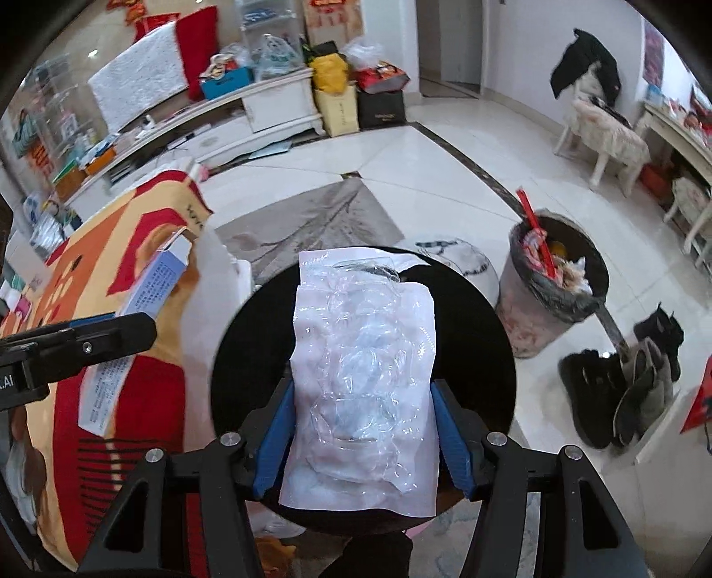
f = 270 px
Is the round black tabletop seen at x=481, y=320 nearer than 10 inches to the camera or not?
Yes
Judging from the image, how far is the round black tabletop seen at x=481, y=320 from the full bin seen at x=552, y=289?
13.2 inches
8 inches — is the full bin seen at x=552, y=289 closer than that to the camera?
No
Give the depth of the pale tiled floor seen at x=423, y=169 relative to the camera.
45.1 inches
